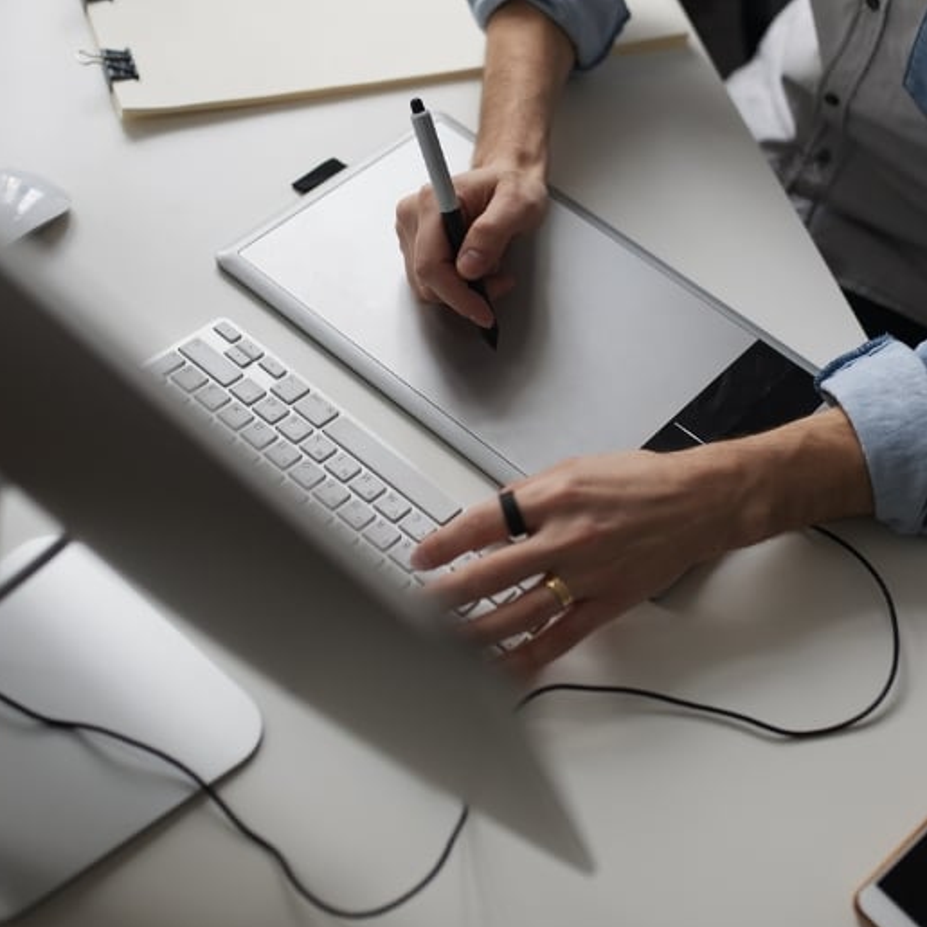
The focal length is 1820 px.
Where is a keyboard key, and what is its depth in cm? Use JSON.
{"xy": [393, 468], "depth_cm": 98.6}
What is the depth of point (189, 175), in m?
1.123
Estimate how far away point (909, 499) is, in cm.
99.5
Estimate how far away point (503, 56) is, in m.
1.160
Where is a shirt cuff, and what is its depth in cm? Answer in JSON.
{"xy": [900, 436], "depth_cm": 100.3}
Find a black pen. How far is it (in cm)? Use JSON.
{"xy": [447, 198], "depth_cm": 104.1}
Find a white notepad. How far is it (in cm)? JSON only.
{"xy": [308, 6], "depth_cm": 120.9}
